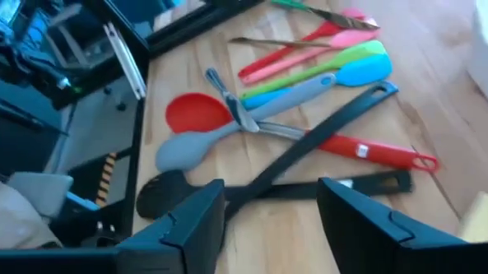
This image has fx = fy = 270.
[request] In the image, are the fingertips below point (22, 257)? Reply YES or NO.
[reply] NO
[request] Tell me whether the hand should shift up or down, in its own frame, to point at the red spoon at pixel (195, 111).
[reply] down
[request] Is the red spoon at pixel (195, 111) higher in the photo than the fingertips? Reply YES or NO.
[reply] YES
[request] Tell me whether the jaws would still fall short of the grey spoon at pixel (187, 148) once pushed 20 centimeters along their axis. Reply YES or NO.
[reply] YES
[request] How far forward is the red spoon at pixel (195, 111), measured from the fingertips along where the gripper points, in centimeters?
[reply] 27.6 centimeters
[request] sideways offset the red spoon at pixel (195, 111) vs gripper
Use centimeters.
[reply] 8.9 centimeters left
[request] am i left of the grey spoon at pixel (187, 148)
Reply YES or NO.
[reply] NO
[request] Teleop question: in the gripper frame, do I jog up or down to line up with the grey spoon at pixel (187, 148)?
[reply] down
